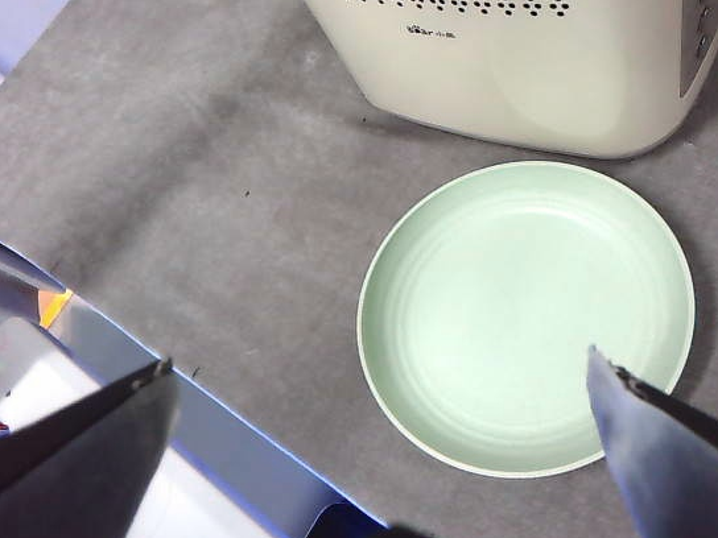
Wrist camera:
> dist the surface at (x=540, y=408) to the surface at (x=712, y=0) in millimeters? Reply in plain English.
That's roughly 245 mm.
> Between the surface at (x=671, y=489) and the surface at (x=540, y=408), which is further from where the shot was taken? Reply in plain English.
The surface at (x=540, y=408) is further.
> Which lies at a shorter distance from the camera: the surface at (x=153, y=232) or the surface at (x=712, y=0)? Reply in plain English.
the surface at (x=712, y=0)
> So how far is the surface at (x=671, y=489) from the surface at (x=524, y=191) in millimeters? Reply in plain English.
318 mm
